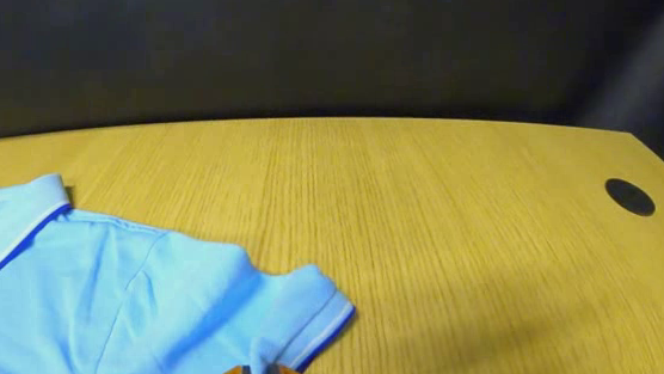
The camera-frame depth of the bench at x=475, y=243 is 0.23 metres.
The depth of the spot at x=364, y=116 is 0.39 metres.
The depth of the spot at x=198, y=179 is 0.27 metres.
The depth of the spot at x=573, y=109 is 0.42 metres.
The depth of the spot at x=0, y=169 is 0.28 metres.
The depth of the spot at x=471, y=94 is 0.39 metres.
